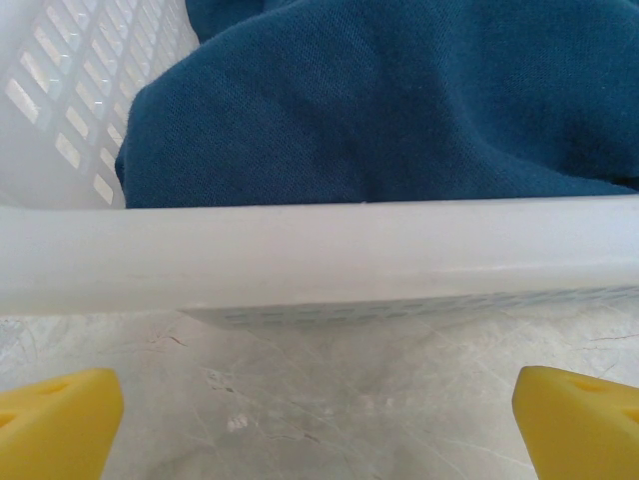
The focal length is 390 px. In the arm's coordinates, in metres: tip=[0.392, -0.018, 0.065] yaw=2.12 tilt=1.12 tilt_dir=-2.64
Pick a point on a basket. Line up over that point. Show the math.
Basket: at (318, 264)
Going straight down, the gripper lands at: (303, 433)
Offset right in the image ≈ -0.003 m
Offset up in the image ≈ 0.010 m
Image right, in the arm's axes = (cos(yaw), sin(yaw)) = (cos(2.12), sin(2.12)) = (-0.522, 0.853)
Image up, in the arm's axes = (-sin(yaw), cos(yaw)) = (-0.853, -0.522)
Move = offset right · image right + offset up · image up = -0.003 · (-0.522, 0.853) + 0.010 · (-0.853, -0.522) = (-0.007, -0.008) m
Target = tip + move = (0.392, -0.018) + (-0.007, -0.008) = (0.385, -0.026) m
Distance to move = √((-0.007)² + (-0.008)²) = 0.011 m
Lined up to begin with (within 0.02 m)? 0.011 < 0.02, so yes
